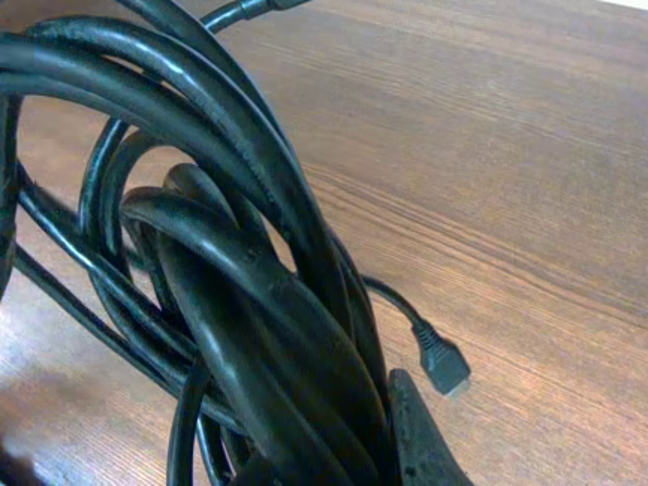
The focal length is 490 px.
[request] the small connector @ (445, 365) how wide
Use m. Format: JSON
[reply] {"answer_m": 0.030}
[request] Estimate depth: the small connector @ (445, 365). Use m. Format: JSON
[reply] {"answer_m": 0.382}
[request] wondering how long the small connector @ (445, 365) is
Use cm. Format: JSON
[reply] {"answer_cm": 5.7}
